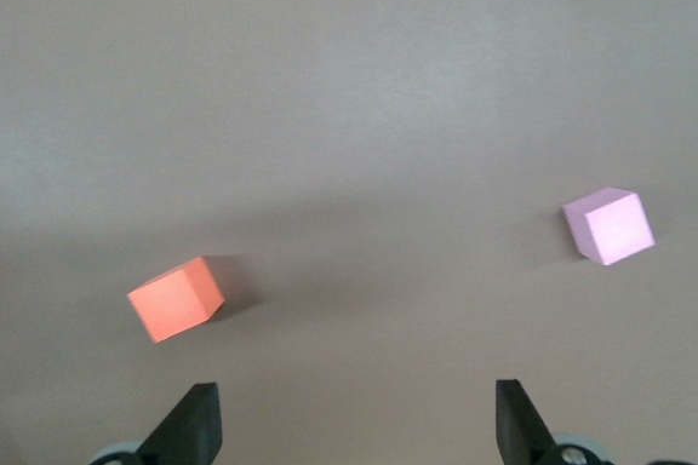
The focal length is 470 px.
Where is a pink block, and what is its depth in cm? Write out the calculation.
Location: (607, 220)
Edge pixels: (575, 238), (644, 212)
Size in pixels = sqrt((644 - 575)^2 + (238 - 212)^2) = 74 px
Real size ≈ 7.6 cm
Distance from the camera = focal length * real size / size in pixels = 470 * 7.6 / 74 = 48.3 cm
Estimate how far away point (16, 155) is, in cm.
49.9
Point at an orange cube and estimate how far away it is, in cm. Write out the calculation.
Location: (178, 299)
Edge pixels: (164, 274), (191, 327)
Size in pixels = sqrt((191 - 164)^2 + (327 - 274)^2) = 59 px
Real size ≈ 6.1 cm
Distance from the camera = focal length * real size / size in pixels = 470 * 6.1 / 59 = 48.6 cm
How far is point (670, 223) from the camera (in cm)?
55.7
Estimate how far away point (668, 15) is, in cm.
51.7
